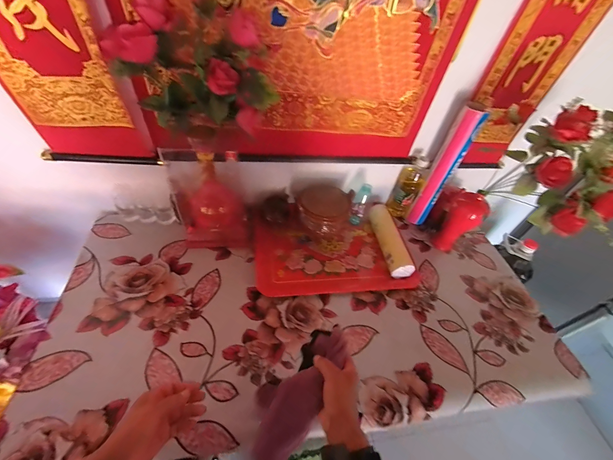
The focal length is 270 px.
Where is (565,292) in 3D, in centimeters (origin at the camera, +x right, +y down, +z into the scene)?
(87.7, 21.2, 91.1)

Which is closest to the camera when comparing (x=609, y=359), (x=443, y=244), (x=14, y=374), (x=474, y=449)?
(x=14, y=374)

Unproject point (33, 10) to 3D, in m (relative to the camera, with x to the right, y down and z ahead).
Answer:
(-0.446, -0.358, 0.439)

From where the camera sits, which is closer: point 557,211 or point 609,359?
point 557,211

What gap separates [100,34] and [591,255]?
4.679 feet

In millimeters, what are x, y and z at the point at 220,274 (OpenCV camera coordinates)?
(-222, 114, 692)

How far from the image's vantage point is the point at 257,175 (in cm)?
83.6

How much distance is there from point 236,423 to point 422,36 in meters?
0.842

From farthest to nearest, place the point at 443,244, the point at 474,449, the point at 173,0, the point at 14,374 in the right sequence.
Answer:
1. the point at 474,449
2. the point at 443,244
3. the point at 14,374
4. the point at 173,0

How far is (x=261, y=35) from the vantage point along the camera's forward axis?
527 mm

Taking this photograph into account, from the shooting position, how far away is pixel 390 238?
77.2 centimetres

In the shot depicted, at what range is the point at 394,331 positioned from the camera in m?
0.637

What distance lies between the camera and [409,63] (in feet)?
1.935

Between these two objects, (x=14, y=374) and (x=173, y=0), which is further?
(x=14, y=374)

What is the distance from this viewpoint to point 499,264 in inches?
30.84

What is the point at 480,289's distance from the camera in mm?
715

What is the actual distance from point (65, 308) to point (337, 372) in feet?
1.996

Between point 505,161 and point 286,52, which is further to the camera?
point 505,161

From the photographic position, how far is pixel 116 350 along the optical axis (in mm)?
554

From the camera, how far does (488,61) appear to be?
625mm

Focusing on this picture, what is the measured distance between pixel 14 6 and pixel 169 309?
591mm

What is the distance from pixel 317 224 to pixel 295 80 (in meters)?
0.349

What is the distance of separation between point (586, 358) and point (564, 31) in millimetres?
1231
